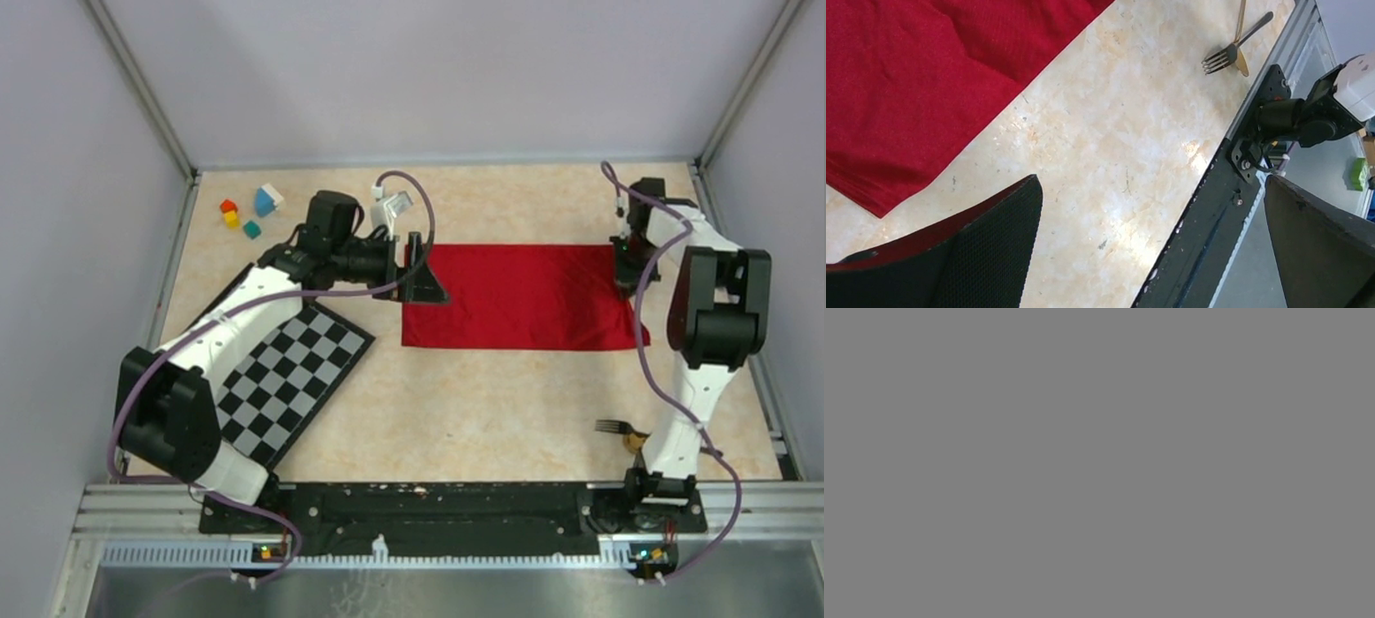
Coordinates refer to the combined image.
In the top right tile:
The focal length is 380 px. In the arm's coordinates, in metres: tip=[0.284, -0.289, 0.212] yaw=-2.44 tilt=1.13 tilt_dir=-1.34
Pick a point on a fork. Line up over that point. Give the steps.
Fork: pixel (1232, 51)
Where the gripper would land: (975, 172)
Error right in the image ≈ 0.323 m
Error up in the image ≈ 0.158 m
Image right, in the arm's axes = (cos(yaw), sin(yaw)) = (cos(-2.44), sin(-2.44)) = (-0.764, -0.645)
Image up, in the arm's axes = (-sin(yaw), cos(yaw)) = (0.645, -0.764)
Move = error right · image right + error up · image up = 0.323 · (-0.764, -0.645) + 0.158 · (0.645, -0.764) = (-0.145, -0.329) m
New position = tip + move = (0.284, -0.289) + (-0.145, -0.329) = (0.139, -0.618) m
Distance to move = √((-0.145)² + (-0.329)²) = 0.360 m
Already lined up (within 0.02 m)? 0.360 ≥ 0.02, so no
